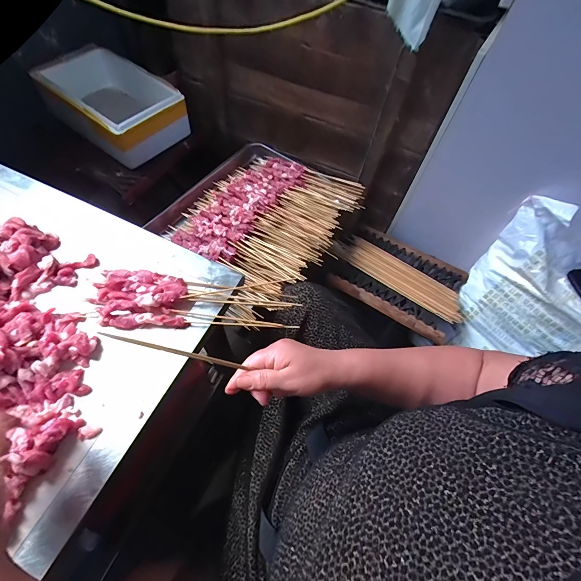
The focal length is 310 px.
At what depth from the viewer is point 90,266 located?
1.496 feet

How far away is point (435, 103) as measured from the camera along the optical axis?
71.1cm

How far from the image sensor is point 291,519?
1.131 feet

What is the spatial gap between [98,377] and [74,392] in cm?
2.9

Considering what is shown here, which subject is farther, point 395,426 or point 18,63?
point 18,63

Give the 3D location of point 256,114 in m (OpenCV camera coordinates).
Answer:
(-0.100, -0.514, 0.911)

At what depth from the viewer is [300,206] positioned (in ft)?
2.469

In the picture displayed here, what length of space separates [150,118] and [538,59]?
32.60 inches

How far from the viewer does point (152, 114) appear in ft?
2.668

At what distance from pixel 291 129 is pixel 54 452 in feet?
2.935

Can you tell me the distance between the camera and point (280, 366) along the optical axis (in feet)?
1.151

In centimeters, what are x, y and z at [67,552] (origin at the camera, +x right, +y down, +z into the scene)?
(-45.6, 53.7, 63.9)

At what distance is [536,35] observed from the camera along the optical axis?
235 millimetres

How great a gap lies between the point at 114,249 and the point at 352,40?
2.134 feet

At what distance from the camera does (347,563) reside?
223 millimetres

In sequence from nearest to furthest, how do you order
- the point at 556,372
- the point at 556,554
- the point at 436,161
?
1. the point at 556,554
2. the point at 556,372
3. the point at 436,161

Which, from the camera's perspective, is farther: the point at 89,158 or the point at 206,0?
the point at 89,158

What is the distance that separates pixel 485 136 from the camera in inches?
20.05

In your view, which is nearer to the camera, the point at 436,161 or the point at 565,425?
the point at 565,425

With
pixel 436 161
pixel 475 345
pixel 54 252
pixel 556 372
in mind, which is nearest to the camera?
pixel 556 372

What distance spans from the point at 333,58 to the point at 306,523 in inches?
34.12

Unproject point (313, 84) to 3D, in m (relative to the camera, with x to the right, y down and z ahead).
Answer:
(0.057, -0.524, 0.791)

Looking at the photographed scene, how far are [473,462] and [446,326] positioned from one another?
2.197ft
